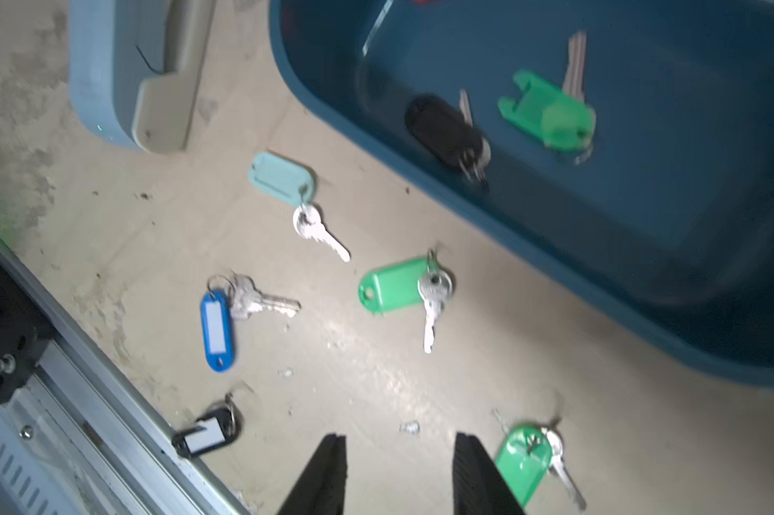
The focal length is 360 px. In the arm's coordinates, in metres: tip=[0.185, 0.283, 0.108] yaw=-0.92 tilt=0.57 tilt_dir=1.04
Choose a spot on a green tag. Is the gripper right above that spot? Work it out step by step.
Green tag: pixel (388, 287)
Going straight down, the gripper lands at: (443, 370)
Gap right in the image: about -0.030 m
Gap up in the image: about 0.042 m
Image right, in the arm's axes = (cos(yaw), sin(yaw)) = (cos(-0.92), sin(-0.92)) = (0.606, -0.796)
Image up, in the arm's axes = (-sin(yaw), cos(yaw)) = (0.796, 0.606)
Move = gap right * image right + gap up * image up = -0.030 * (0.606, -0.796) + 0.042 * (0.796, 0.606) = (0.015, 0.049) m
Goal = tip + move = (0.185, 0.283) + (0.015, 0.049) = (0.200, 0.332) m
Length of the move = sqrt(0.015^2 + 0.049^2) = 0.051 m
Lined up (within 0.02 m)? 0.051 >= 0.02, so no
